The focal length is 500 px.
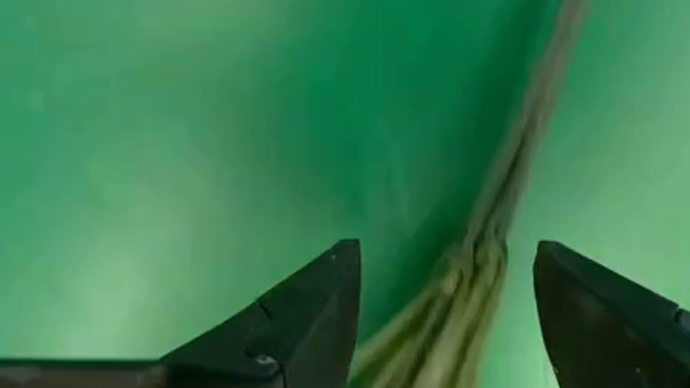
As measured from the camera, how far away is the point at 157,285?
0.137 metres

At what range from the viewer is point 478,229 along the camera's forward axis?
0.124m

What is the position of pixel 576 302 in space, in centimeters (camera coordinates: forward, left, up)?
(7.5, -3.5, -1.7)

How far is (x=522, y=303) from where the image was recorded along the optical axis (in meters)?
0.136

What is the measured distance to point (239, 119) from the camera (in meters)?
0.113

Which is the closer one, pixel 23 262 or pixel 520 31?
pixel 520 31

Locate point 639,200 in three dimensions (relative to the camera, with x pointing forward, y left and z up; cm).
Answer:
(12.0, -7.4, -0.2)

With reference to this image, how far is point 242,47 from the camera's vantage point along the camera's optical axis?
0.105 m

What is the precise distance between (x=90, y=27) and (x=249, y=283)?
0.232ft

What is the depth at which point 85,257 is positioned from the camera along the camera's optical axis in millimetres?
133

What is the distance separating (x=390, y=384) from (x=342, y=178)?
0.215 ft

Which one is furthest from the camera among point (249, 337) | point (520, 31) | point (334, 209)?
point (334, 209)

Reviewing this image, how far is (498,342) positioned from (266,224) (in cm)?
7.5

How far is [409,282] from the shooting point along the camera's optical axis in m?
0.134

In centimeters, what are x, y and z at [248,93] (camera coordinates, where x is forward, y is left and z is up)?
(11.0, 2.1, 2.2)

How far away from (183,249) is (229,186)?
23 millimetres

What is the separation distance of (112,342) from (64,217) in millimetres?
41

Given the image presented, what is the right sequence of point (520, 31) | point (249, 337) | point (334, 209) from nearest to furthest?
1. point (249, 337)
2. point (520, 31)
3. point (334, 209)

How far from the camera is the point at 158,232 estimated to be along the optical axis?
129mm

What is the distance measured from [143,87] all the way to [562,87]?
3.60 inches

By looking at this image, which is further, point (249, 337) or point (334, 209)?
point (334, 209)

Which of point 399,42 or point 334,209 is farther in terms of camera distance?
point 334,209

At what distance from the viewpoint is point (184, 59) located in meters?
0.107
